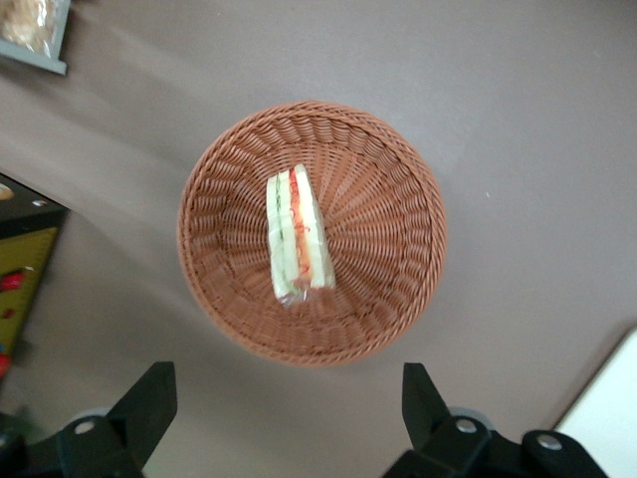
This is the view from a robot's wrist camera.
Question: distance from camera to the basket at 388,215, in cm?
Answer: 44.7 centimetres

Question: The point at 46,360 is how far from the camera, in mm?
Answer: 526 millimetres

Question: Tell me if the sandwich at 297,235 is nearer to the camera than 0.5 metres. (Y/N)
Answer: Y

